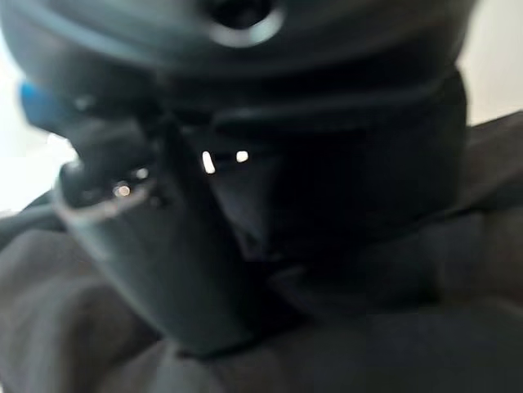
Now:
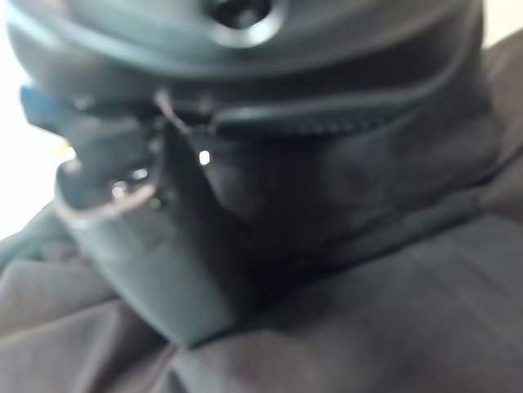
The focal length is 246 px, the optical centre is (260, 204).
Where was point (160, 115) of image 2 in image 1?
on the gripper
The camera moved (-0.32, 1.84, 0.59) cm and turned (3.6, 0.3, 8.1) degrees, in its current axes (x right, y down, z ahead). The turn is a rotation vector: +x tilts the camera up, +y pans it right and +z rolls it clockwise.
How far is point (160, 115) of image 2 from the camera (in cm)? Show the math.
Match in image 1: it moves with the camera, so can't triangulate
Estimated depth ~ 6.8 cm
